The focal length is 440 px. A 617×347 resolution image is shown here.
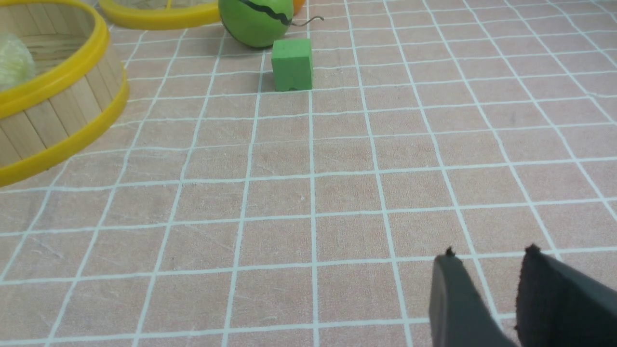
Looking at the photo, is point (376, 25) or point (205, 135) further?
point (376, 25)

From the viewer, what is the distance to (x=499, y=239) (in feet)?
0.896

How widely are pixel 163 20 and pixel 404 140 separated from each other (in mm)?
336

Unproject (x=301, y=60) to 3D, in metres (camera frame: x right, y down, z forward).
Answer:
(-0.014, -0.108, 0.388)

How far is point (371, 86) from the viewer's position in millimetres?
408

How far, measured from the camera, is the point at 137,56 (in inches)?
18.69

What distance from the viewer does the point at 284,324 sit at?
0.240m

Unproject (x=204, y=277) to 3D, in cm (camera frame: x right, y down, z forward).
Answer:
(-6.9, 5.8, 26.5)

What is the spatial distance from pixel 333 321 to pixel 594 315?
171mm

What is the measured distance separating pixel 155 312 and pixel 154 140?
0.542 feet

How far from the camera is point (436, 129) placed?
357 millimetres

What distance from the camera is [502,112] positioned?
1.212ft

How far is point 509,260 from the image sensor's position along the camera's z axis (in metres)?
0.262

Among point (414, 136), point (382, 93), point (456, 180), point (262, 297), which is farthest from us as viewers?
point (382, 93)

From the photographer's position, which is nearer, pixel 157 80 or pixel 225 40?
pixel 157 80

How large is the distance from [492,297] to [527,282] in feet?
0.513

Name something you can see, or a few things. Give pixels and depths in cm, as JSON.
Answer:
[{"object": "steamer", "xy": [53, 120], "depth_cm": 33.3}]

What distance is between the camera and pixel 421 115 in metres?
0.372
